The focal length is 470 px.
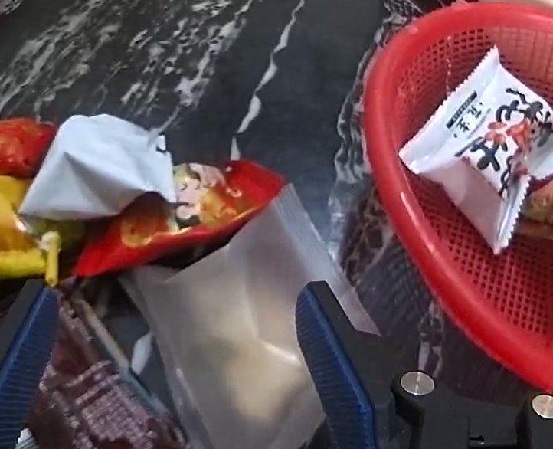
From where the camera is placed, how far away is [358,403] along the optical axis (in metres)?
0.081

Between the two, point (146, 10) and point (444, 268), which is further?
point (146, 10)

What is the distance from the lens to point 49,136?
0.643 feet

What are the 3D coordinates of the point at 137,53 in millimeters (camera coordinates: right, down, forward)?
(-81, -102, 260)

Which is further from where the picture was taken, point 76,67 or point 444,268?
point 76,67

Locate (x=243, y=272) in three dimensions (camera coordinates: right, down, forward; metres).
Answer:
(-0.010, 0.015, 0.152)

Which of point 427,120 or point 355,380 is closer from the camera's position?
point 355,380

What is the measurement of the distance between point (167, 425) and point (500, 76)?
192 millimetres

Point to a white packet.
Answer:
(485, 146)

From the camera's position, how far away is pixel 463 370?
15.9cm

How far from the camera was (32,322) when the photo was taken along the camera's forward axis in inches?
3.58

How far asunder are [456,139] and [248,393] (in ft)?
0.401

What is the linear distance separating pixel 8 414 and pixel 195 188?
113 mm

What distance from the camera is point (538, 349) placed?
0.104 meters

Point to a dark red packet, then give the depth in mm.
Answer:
[109, 439], 123 mm

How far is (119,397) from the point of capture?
0.131 metres

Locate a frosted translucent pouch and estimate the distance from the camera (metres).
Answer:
[240,331], 0.153 metres

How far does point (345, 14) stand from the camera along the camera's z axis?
0.278 metres

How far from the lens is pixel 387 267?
0.182 m

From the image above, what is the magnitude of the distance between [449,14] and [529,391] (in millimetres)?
152

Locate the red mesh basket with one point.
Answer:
(493,316)
